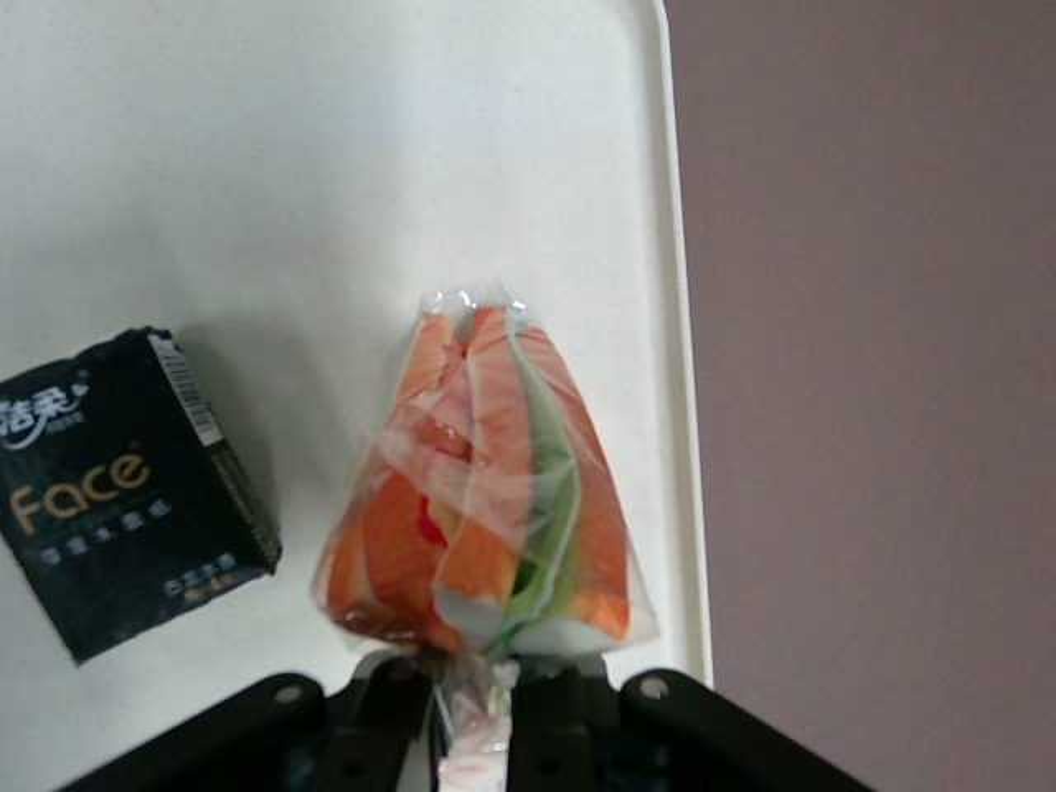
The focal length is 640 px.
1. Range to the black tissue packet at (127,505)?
16 cm.
